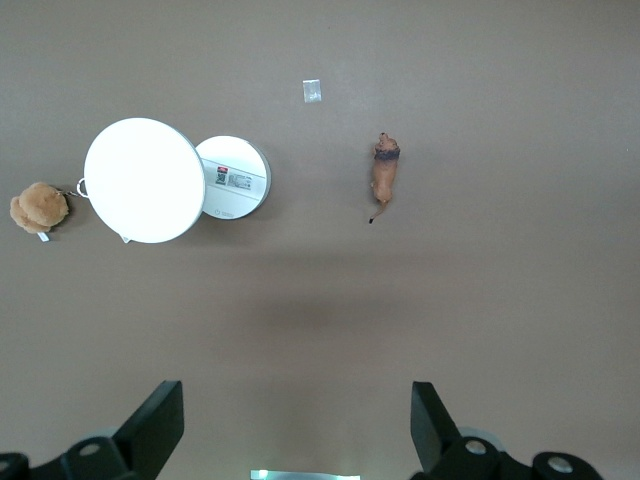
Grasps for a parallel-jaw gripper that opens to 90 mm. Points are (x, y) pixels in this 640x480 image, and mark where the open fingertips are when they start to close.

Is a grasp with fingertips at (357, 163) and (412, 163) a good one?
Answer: Yes

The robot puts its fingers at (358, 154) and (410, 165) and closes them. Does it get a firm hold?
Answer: Yes

